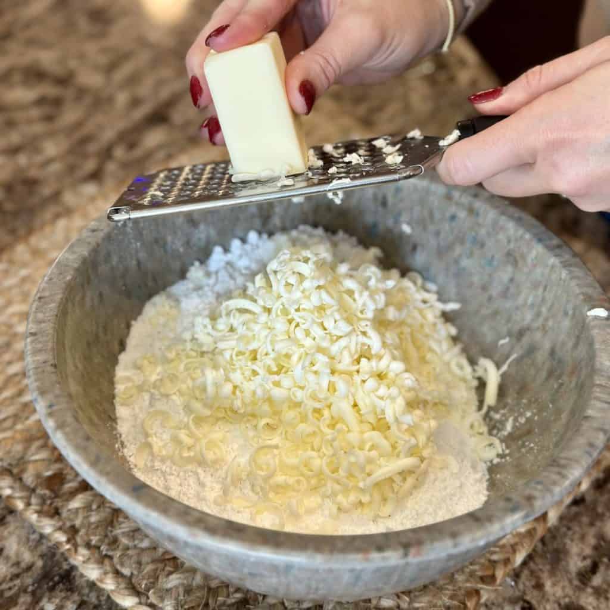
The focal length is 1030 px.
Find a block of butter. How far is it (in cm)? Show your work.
Position in the image: (256, 109)
Edges: (239, 47), (273, 176)
Span in the image = sqrt((273 - 239)**2 + (176 - 47)**2) = 133 px
Actual span ~ 6.3 cm
Depth = focal length * actual span / span in the image = 1030 * 6.3 / 133 = 48.8 cm
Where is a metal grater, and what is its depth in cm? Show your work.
Position in the image: (311, 181)
Edges: (110, 208), (501, 117)
Span in the image = sqrt((501 - 110)**2 + (208 - 117)**2) = 401 px
Actual span ~ 18.9 cm
Depth = focal length * actual span / span in the image = 1030 * 18.9 / 401 = 48.5 cm
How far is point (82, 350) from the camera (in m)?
0.49
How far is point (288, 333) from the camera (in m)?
0.49
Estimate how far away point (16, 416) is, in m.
0.54
